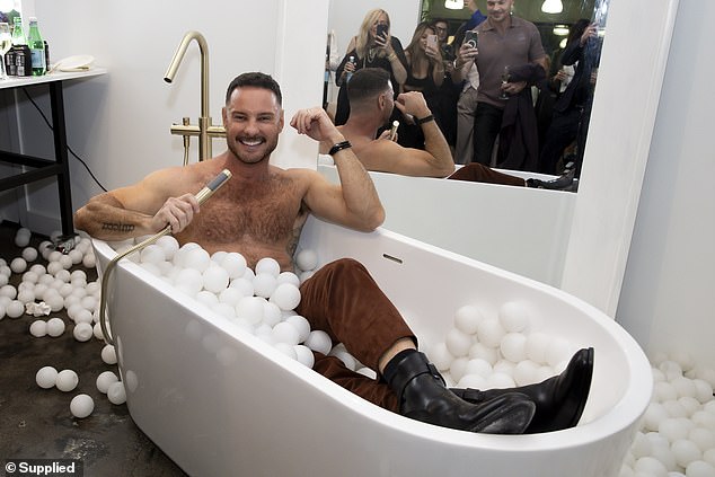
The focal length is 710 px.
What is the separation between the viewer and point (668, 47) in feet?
7.11

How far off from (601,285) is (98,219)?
1.59m

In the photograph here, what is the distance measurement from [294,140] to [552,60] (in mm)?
940

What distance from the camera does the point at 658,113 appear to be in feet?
7.52

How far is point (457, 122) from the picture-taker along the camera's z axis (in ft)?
7.97

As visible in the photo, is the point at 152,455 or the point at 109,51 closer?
the point at 152,455

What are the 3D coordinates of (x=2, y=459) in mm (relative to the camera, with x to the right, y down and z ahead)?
(-901, 561, 1807)

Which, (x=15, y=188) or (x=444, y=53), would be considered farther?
(x=15, y=188)

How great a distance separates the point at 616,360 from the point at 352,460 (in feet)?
2.03

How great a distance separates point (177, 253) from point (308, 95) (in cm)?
88

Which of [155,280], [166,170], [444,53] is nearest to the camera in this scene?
[155,280]

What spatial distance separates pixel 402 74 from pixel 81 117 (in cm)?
159

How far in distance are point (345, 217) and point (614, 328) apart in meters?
0.83

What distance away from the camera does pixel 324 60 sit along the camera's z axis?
250 centimetres

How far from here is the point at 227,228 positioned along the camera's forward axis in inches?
81.2

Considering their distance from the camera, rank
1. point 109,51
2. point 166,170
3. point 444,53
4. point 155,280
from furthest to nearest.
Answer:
1. point 109,51
2. point 444,53
3. point 166,170
4. point 155,280

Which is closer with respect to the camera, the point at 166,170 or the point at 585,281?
the point at 166,170

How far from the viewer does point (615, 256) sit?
2.33 m

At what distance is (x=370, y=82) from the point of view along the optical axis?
2.49 m

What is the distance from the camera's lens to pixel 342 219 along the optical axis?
2098 millimetres

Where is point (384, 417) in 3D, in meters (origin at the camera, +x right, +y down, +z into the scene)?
(0.05, 0.31, 1.22)

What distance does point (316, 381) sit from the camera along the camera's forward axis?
132cm

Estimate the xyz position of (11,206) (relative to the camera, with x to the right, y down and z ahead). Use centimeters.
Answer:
(-172, -16, 355)
